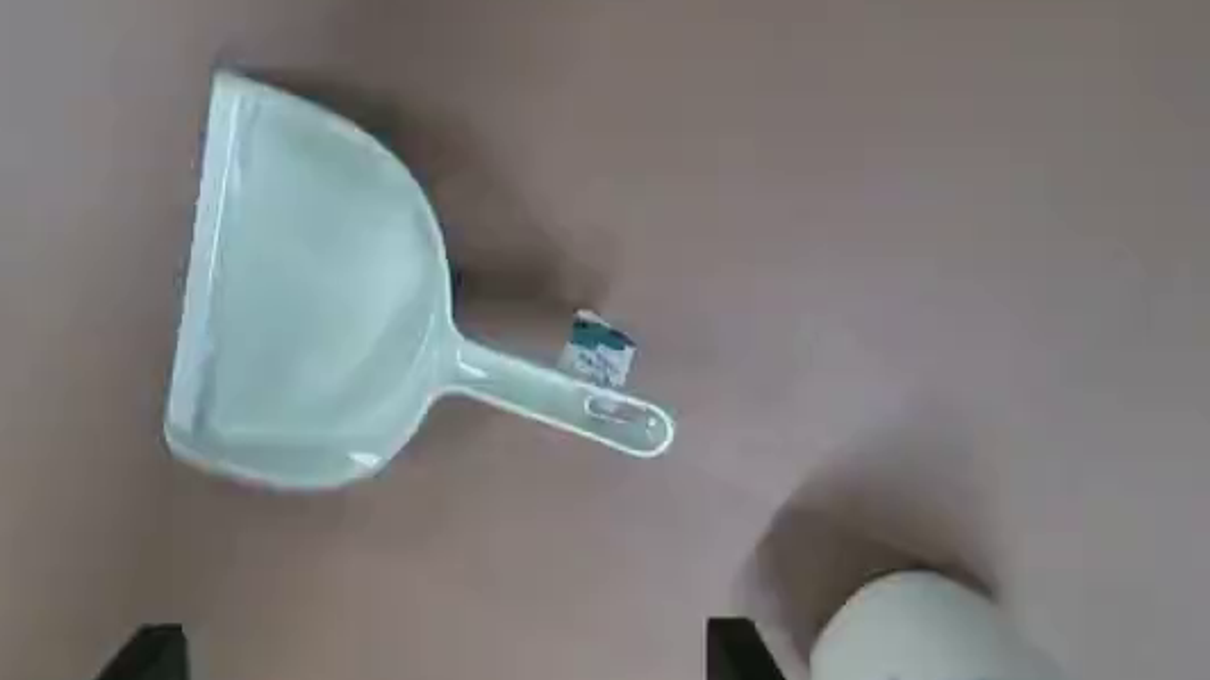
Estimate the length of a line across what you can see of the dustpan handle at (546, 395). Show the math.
Actual size: about 14.0 cm
Opposite edges: (455, 364), (670, 439)
Apparent size = sqrt((670 - 455)^2 + (439 - 364)^2) = 228 px
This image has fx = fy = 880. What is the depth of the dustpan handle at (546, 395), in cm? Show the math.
Depth = focal length * actual size / apparent size = 880 * 14.0 / 228 = 54.0 cm
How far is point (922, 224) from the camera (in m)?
0.500
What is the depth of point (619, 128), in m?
0.494
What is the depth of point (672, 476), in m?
0.550
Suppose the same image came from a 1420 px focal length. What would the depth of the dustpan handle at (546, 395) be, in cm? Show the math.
Depth = focal length * actual size / apparent size = 1420 * 14.0 / 228 = 87.2 cm
